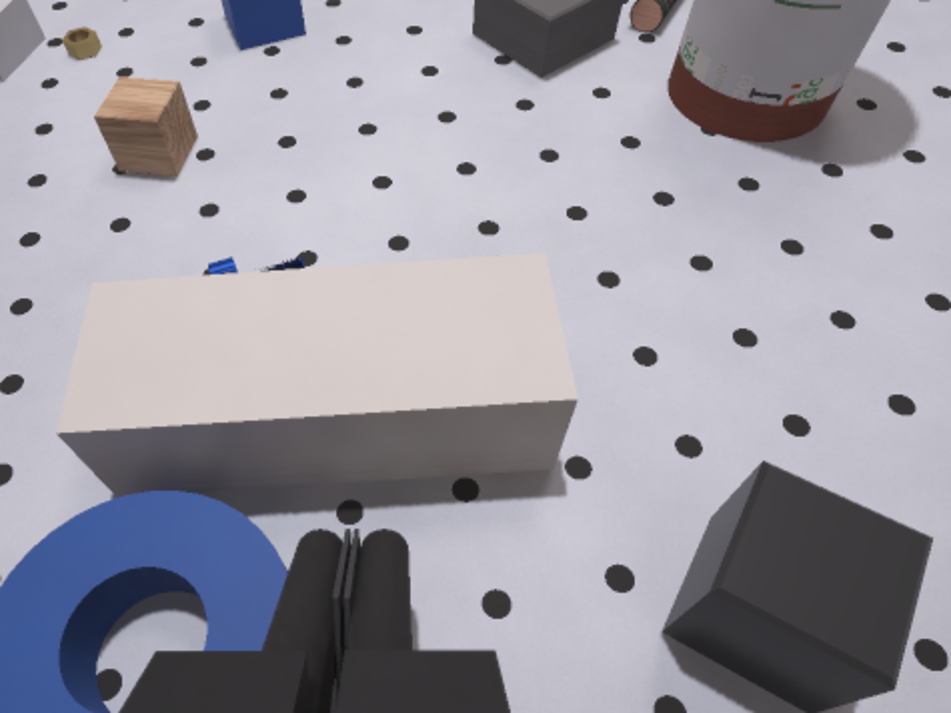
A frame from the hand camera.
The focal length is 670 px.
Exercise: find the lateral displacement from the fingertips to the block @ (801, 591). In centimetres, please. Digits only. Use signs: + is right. +8.8
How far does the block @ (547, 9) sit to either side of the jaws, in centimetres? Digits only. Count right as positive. +6.7
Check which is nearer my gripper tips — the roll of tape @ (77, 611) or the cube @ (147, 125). roll of tape
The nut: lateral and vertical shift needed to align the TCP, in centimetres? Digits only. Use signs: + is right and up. (-12.6, +15.5)
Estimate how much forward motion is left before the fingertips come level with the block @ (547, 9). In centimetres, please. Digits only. 15.5
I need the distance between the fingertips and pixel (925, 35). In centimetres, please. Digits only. 33.1
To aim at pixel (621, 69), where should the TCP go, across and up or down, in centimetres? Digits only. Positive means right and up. (+10.2, +14.1)
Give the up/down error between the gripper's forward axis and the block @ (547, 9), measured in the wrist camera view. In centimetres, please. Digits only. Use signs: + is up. +15.9
